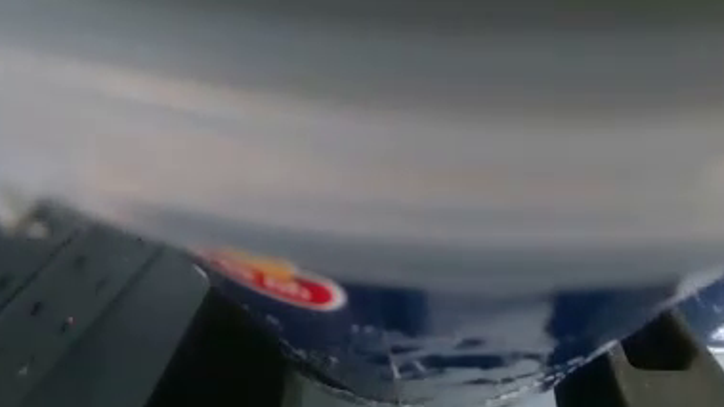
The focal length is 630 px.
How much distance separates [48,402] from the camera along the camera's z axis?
276 millimetres

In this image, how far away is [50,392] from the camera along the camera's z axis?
10.92 inches

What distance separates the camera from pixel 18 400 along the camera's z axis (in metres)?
0.269

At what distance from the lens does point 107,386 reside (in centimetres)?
28.4

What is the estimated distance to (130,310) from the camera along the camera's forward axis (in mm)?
301

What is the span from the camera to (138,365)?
11.46 inches

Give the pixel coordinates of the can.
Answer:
(426,335)

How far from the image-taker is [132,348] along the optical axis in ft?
0.964
